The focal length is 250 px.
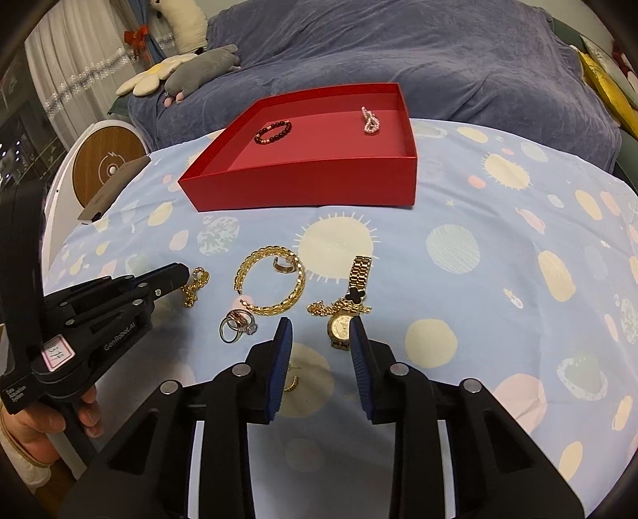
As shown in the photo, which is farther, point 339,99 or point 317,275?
point 339,99

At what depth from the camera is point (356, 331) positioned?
0.108 m

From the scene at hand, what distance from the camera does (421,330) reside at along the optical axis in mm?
144

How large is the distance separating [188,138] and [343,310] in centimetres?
111.8

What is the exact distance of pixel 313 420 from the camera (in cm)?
12.3

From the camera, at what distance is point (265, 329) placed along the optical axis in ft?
0.540

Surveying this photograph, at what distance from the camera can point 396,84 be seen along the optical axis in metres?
0.288

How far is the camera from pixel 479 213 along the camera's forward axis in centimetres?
18.5

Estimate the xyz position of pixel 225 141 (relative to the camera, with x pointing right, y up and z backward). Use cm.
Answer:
(-13.0, 16.3, -29.6)

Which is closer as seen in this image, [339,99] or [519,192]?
[519,192]

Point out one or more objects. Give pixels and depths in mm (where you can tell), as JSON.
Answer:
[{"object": "small gold chain", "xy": [193, 286]}, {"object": "gold watch", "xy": [343, 325], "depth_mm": 152}]

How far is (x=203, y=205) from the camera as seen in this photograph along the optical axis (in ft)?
0.827

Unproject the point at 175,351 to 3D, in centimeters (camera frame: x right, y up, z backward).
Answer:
(-11.7, -7.5, -16.4)

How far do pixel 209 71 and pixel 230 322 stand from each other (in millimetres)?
1284

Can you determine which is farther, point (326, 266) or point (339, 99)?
point (339, 99)

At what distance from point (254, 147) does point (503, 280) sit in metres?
0.353

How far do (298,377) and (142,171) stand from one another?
20.94 inches

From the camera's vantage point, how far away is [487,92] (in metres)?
0.479
